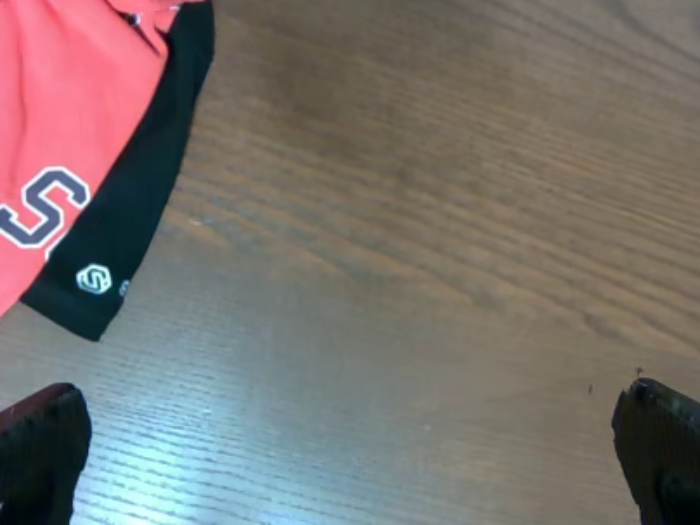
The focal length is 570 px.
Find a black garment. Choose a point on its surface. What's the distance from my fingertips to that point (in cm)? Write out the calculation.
Where the fingertips would meet: pixel (349, 413), depth ≈ 9.5 cm
Black garment: pixel (78, 288), depth ≈ 32.4 cm
Forward = object depth - fingertip depth = 32.4 - 9.5 = 22.9 cm
Right of the fingertips ≈ -15.9 cm
Down from the fingertips ≈ 0.9 cm
Straight-line distance = √(forward² + right² + down²) = √(22.9² + (-15.9)² + 0.9²) = 27.9 cm
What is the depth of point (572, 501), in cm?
37.1
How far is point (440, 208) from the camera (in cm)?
37.4
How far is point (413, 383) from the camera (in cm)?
36.0
